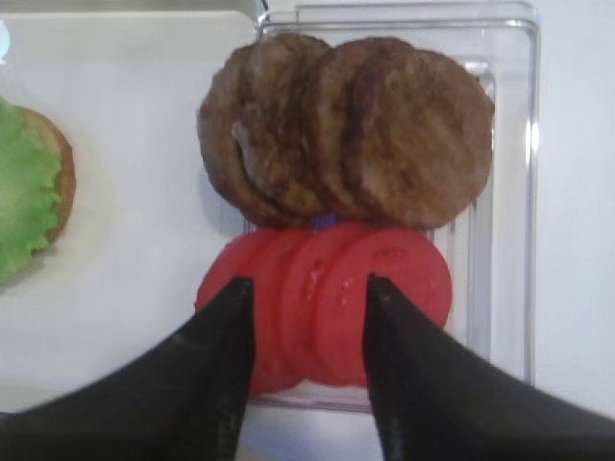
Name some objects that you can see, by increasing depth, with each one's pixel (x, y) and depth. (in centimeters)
brown burger patty: [267, 131], 19.2 cm
brown burger patty: [220, 153], 19.6 cm
red tomato slice: [235, 253], 19.9 cm
brown burger patty: [328, 93], 20.3 cm
red tomato slice: [305, 269], 21.3 cm
red tomato slice: [272, 374], 21.3 cm
brown burger patty: [418, 146], 22.0 cm
red tomato slice: [406, 257], 23.4 cm
green lettuce leaf: [29, 170], 26.7 cm
brown burger patty: [50, 135], 27.0 cm
white tray: [147, 222], 28.0 cm
clear plastic tray: [126, 82], 28.7 cm

